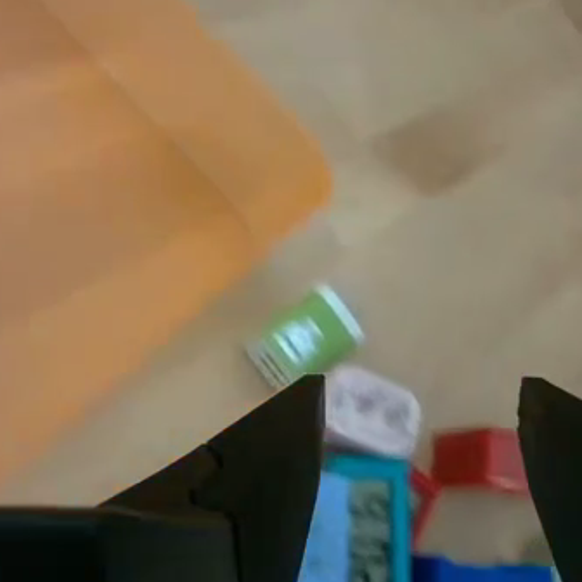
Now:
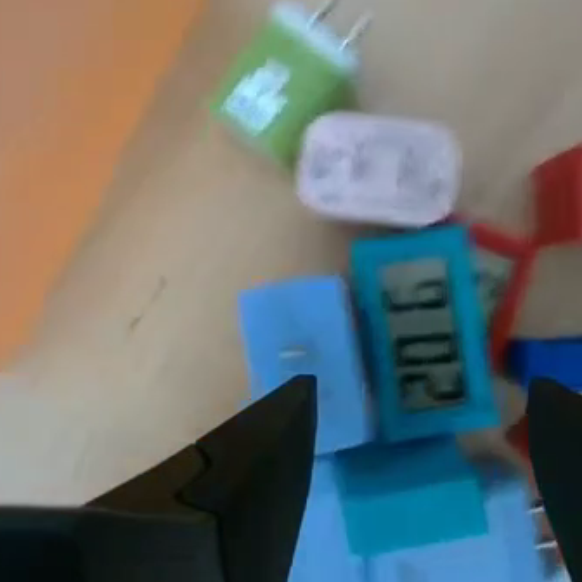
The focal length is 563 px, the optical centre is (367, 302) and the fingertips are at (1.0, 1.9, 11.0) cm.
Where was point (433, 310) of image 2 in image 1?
[379, 522]
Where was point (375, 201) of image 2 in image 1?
[370, 432]
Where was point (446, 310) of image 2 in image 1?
[386, 524]
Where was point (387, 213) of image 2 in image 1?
[376, 442]
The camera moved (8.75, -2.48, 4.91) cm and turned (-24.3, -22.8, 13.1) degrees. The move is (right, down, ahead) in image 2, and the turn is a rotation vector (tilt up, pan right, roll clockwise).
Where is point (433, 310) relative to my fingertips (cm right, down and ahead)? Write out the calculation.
Same point in image 1: (379, 522)
Lens distortion: small
With the camera's turn undone = (379, 522) rotated by (24.3, 22.8, -13.1) degrees = (635, 245)
Parallax in x = 635 − 433 = 202 px
Pixels from centre = 635 − 367 = 268 px
Depth = (focal length × move right − pixels from centre × move ahead) / parallax = (563 × 8.75 − 268 × 4.91) / 202 = (4926.25 − 1315.88) / 202 = 3610.37 / 202 = 17.9 cm
Right of the camera = (x − centre x) × depth / focal length = (433 − 367) × 17.9 / 563 = 2.1 cm
Down from the camera = (y − centre y) × depth / focal length = (310 − 302) × 17.9 / 563 = 0.3 cm
Offset = (right, down, depth) − fingertips = (2.1, 0.3, 17.9) − (1.0, 1.9, 11.0) = (1.1, -1.6, 6.9) cm
If I closed now, would that point be between the fingertips? no
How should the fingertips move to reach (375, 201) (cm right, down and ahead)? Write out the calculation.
Same point in image 1: (370, 432)
Lens distortion: small
With the camera's turn undone = (370, 432) rotated by (24.3, 22.8, -13.1) degrees = (612, 156)
Parallax in x = 612 − 375 = 237 px
Pixels from centre = 612 − 367 = 245 px
Depth = (focal length × move right − pixels from centre × move ahead) / parallax = (563 × 8.75 − 245 × 4.91) / 237 = (4926.25 − 1202.95) / 237 = 3723.3 / 237 = 15.7 cm
Right of the camera = (x − centre x) × depth / focal length = (375 − 367) × 15.7 / 563 = 0.2 cm
Down from the camera = (y − centre y) × depth / focal length = (201 − 302) × 15.7 / 563 = -2.8 cm
Offset = (right, down, depth) − fingertips = (0.2, -2.8, 15.7) − (1.0, 1.9, 11.0) = (-0.8, -4.7, 4.7) cm
If I closed now, would that point be between the fingertips? no
